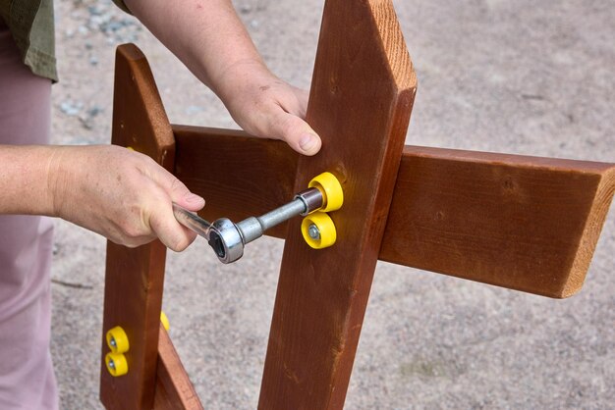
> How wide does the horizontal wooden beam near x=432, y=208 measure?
11.9 cm
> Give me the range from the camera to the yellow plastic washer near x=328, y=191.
118.1 cm
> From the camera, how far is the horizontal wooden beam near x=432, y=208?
115.4 cm
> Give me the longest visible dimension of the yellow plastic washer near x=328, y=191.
4.1 cm
